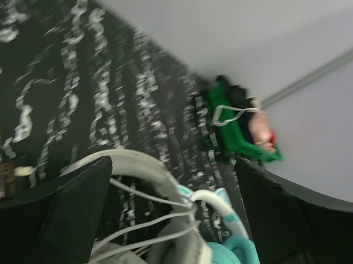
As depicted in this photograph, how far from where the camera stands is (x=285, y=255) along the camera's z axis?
0.083m

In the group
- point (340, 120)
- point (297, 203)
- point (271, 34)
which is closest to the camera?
point (297, 203)

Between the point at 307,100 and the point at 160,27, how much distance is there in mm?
670

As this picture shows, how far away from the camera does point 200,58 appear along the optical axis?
744 mm

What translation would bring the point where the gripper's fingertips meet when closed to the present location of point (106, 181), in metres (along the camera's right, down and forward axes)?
(-0.044, 0.011, -0.012)

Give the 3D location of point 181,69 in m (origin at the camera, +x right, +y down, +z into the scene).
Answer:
(0.012, -0.205, 0.681)

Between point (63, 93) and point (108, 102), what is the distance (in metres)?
0.078

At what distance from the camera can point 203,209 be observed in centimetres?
44.1

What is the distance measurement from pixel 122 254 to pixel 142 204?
0.151 metres

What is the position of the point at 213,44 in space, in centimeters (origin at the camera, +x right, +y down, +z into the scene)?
(11.8, -29.4, 70.2)

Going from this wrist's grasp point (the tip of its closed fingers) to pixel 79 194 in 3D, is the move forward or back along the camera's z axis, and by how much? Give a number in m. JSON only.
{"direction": "back", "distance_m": 0.049}

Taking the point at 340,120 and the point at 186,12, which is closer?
the point at 186,12

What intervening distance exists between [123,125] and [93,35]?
0.693 feet

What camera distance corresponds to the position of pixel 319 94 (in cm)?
86.0

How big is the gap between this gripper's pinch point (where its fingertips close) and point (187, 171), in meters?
0.316

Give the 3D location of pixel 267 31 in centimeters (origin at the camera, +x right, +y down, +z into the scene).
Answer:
(29.1, -33.1, 68.6)

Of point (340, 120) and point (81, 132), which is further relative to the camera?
point (340, 120)

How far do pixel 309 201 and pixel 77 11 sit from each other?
1.704 ft

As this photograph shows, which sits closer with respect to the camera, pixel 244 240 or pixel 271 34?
pixel 244 240

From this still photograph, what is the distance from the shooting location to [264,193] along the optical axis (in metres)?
0.103

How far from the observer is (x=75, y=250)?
9.7 cm

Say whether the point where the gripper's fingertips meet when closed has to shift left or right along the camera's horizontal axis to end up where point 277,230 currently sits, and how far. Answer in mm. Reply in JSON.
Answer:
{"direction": "right", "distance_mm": 44}

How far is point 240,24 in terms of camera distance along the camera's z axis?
653mm

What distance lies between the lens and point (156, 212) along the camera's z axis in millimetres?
345

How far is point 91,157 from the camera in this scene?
0.850 ft

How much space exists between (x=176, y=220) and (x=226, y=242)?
7.15 inches

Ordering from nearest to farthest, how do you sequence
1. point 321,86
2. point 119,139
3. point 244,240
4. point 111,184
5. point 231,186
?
1. point 111,184
2. point 119,139
3. point 244,240
4. point 231,186
5. point 321,86
